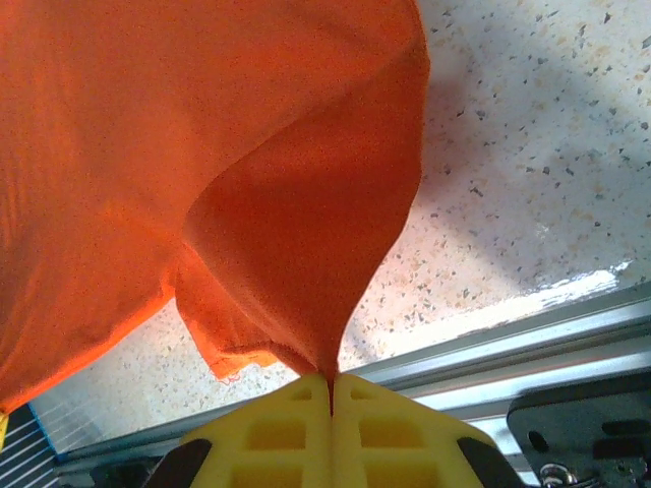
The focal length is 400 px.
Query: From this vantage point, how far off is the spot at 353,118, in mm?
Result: around 166 mm
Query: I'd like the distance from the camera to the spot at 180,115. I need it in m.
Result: around 0.239 m
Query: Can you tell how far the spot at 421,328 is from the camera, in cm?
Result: around 20.0 cm
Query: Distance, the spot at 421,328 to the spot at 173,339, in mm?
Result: around 227 mm
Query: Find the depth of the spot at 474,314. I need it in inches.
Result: around 7.2 in
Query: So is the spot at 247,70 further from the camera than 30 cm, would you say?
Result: no
